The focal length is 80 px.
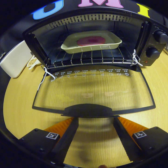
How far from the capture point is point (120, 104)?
0.147 m

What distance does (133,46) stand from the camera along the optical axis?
13.7 centimetres

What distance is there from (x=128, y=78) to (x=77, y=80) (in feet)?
0.452

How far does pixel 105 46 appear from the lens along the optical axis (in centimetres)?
14.3

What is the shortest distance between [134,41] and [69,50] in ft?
0.517

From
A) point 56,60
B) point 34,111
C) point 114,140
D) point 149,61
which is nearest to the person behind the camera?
point 114,140

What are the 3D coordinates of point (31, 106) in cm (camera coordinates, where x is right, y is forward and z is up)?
(-17.2, 19.0, -7.8)

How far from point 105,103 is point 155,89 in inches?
6.49

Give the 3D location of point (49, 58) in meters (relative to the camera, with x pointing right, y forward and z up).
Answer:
(-0.105, 0.200, 0.085)

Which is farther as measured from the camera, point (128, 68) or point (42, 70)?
point (42, 70)

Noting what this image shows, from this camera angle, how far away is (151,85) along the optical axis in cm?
16.1

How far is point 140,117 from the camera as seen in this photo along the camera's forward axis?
12.4 centimetres

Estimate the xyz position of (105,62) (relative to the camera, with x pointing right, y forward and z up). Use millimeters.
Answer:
(48, 168, 58)

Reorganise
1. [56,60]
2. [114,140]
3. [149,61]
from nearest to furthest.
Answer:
[114,140] < [149,61] < [56,60]

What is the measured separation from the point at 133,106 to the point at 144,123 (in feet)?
0.203

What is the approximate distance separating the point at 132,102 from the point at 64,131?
0.154m

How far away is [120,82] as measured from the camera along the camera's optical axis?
0.579 ft

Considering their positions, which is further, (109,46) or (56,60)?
(56,60)

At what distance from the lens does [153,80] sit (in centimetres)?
16.9

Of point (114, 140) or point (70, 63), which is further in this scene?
point (70, 63)

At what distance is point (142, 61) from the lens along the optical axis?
0.152m

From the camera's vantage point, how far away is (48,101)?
0.617ft

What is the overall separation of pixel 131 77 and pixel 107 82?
70mm
